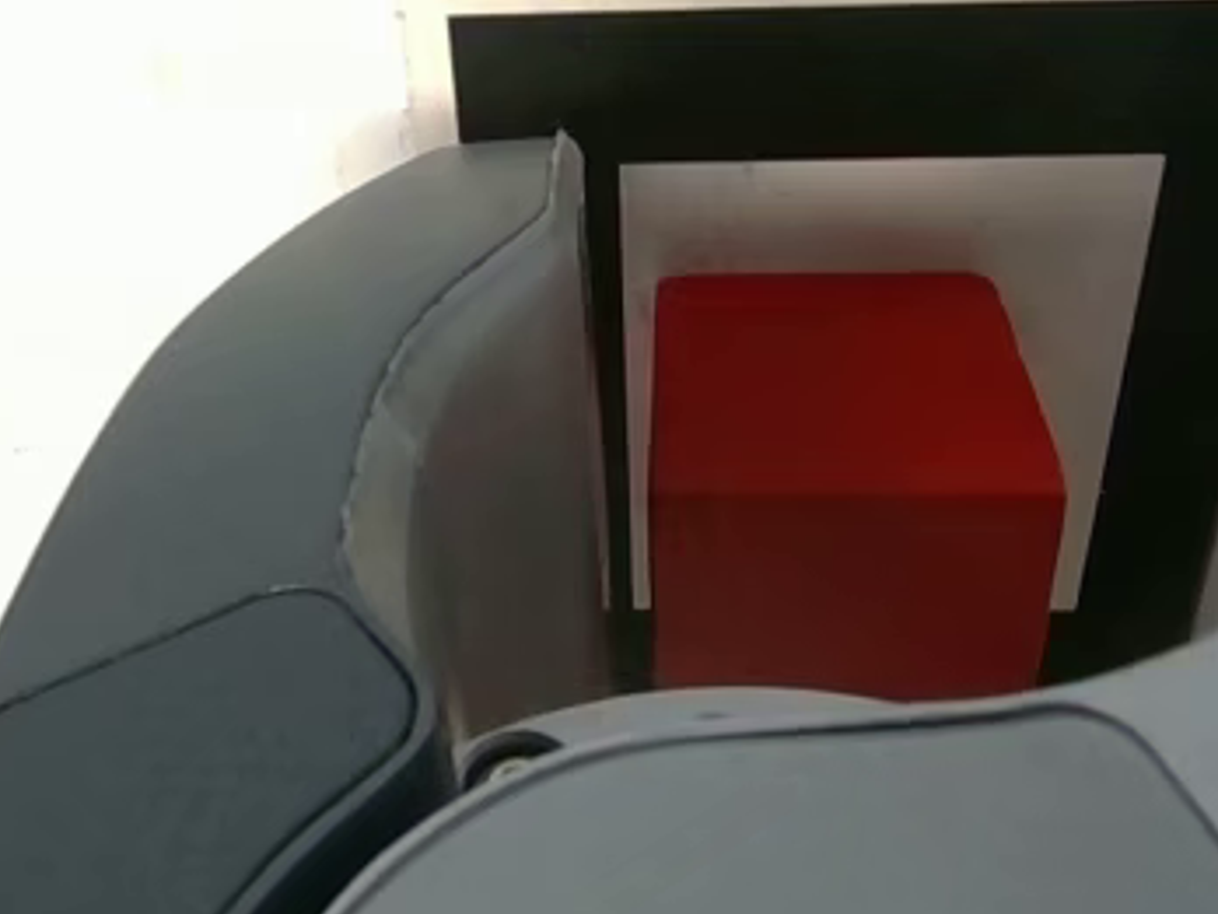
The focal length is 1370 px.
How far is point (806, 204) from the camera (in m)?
0.159
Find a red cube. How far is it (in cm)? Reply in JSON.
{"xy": [859, 485], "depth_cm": 12.6}
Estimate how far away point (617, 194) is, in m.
0.160
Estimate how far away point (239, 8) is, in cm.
15.1
